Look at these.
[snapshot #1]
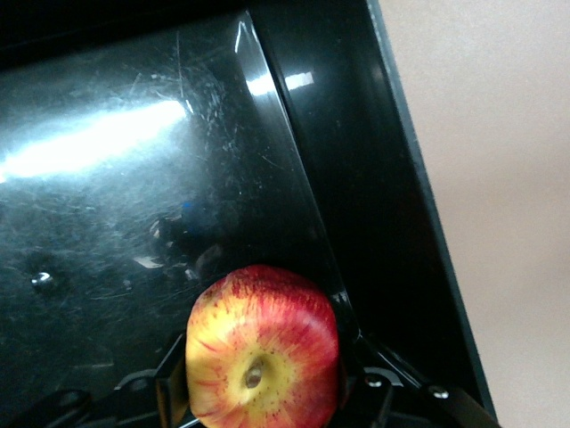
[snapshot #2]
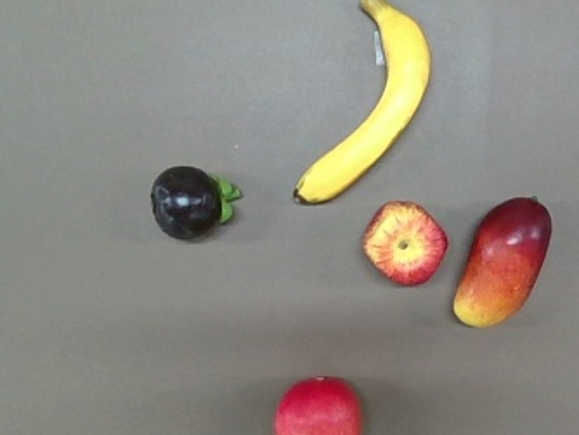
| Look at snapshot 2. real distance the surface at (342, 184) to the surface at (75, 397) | 31.7 cm |
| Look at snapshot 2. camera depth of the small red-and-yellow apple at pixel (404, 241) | 54.5 cm |
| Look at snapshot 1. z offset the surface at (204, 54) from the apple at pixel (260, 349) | 5.5 cm |
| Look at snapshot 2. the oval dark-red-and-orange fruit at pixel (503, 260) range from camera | 54.5 cm |
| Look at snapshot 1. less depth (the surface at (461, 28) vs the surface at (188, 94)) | The surface at (188, 94) |
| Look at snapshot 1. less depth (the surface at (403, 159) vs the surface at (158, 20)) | The surface at (403, 159) |
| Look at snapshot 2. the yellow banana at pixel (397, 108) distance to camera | 56.1 cm |
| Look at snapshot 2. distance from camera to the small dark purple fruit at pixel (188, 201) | 57.4 cm |
